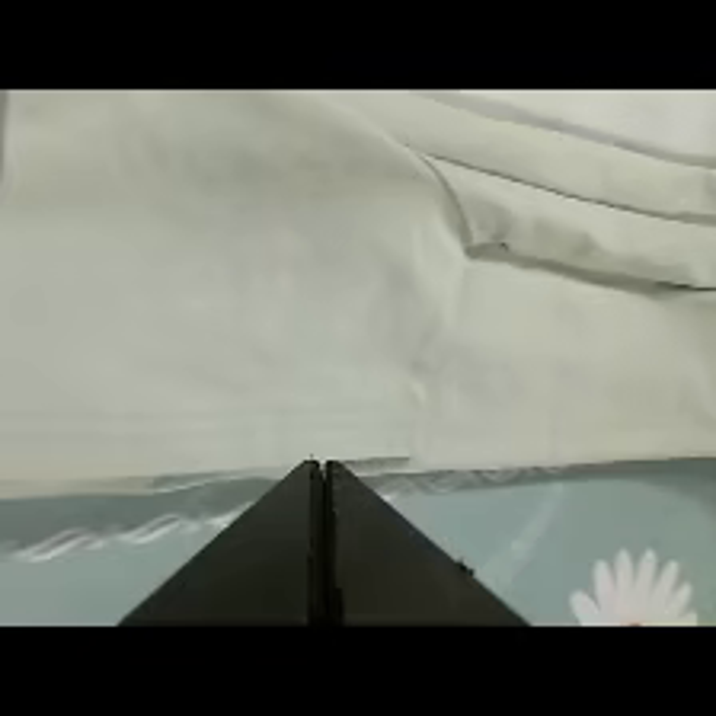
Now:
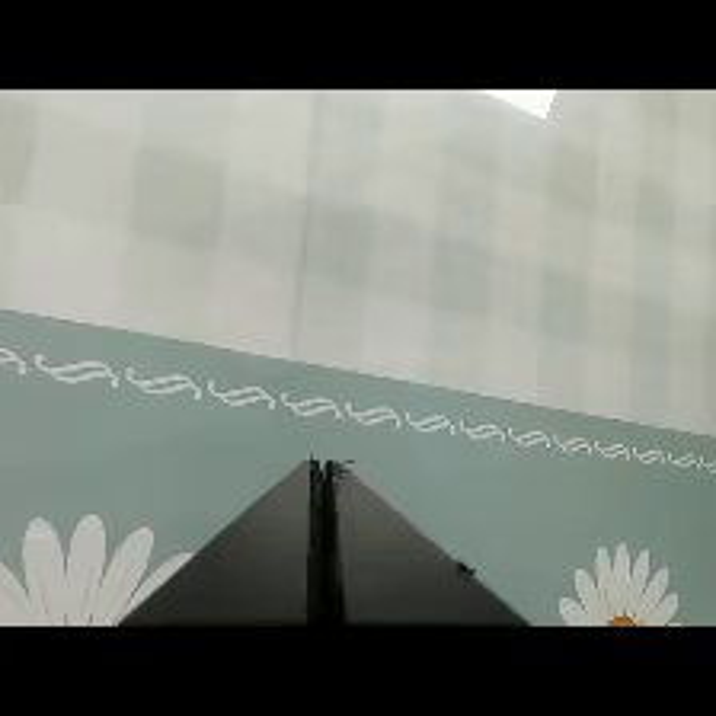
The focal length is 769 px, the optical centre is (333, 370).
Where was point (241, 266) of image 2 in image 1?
[123, 385]
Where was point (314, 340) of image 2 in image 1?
[230, 444]
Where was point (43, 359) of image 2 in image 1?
out of view
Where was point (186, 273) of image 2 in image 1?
[56, 413]
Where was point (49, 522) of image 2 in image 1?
out of view
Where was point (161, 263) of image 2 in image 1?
[21, 412]
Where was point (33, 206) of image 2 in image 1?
out of view
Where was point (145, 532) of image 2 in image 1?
out of view
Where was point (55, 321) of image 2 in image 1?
out of view
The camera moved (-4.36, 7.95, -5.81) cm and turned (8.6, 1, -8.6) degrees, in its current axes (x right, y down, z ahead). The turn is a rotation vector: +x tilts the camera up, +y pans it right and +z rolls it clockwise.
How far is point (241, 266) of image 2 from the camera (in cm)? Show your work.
In image 1: (123, 385)
Lens distortion: small
Without the rotation = (123, 385) rotated by (-8.6, -1, 8.6) degrees = (97, 468)
Shift in y = 468 − 266 = 202 px
Pixels from centre = 468 − 370 = 98 px
Depth = (focal length × move down − pixels from centre × move ahead) / shift = (769 × 7.95 − 98 × (-5.81)) / 202 = (6113.55 − (-569.38)) / 202 = 6682.93 / 202 = 33.1 cm
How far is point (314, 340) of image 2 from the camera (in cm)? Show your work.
In image 1: (230, 444)
Lens distortion: small
Without the rotation = (230, 444) rotated by (-8.6, -1, 8.6) degrees = (195, 545)
Shift in y = 545 − 340 = 205 px
Pixels from centre = 545 − 370 = 175 px
Depth = (focal length × move down − pixels from centre × move ahead) / shift = (769 × 7.95 − 175 × (-5.81)) / 205 = (6113.55 − (-1016.75)) / 205 = 7130.3 / 205 = 34.8 cm
